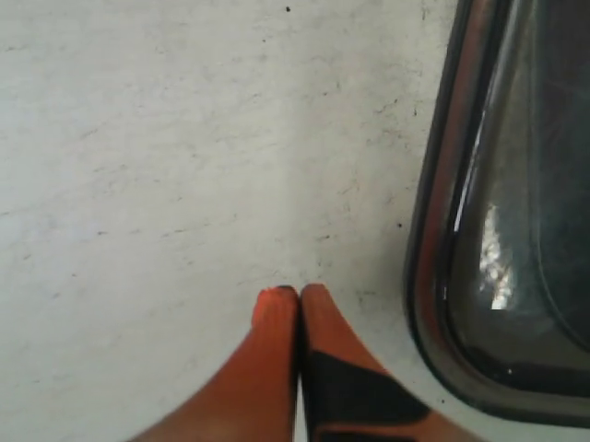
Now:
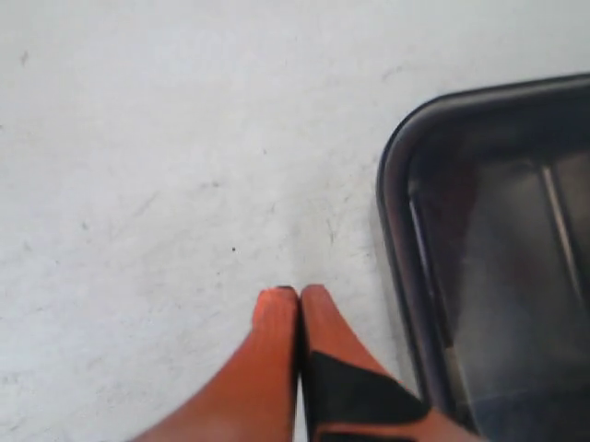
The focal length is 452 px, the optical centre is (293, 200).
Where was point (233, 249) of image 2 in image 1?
[285, 12]
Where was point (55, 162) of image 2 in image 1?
out of view
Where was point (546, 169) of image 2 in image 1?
out of view
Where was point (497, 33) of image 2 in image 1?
out of view
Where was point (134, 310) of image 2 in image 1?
[142, 75]
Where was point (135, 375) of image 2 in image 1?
[142, 160]
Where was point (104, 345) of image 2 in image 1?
[101, 116]
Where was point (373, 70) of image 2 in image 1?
out of view
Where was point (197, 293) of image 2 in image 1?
[231, 66]
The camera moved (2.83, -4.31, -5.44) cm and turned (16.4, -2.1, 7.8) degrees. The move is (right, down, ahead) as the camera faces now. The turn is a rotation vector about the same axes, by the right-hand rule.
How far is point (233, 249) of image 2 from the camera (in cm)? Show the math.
In image 1: (285, 12)
Lens distortion: small
Corrected for the turn = (285, 12) rotated by (-16.4, 2.1, -7.8) degrees = (286, 152)
Parallax in y = 152 - 249 = -97 px
Pixels from centre = 152 - 200 = -48 px
Depth = (focal length * move down - pixels from centre * move ahead) / parallax = (452 * (-4.31) - (-48) * (-5.44)) / (-97) = (-1948.12 - 261.12) / (-97) = -2209.24 / (-97) = 22.8 cm
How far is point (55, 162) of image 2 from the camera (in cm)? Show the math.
In image 1: out of view, so can't triangulate
Depth ~ 23.1 cm
